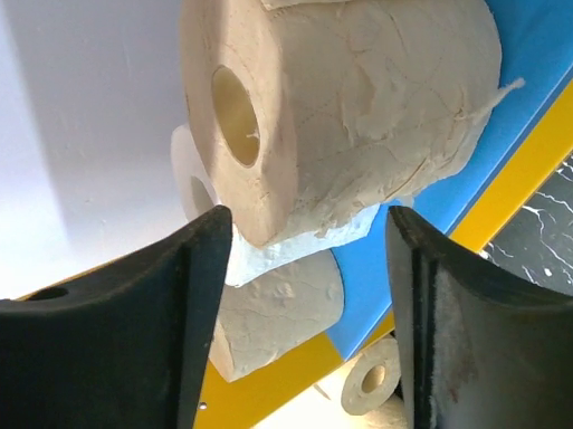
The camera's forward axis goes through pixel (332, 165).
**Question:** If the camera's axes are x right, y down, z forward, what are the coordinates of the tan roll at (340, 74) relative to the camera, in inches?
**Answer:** [0.1, -1.1, 5.6]

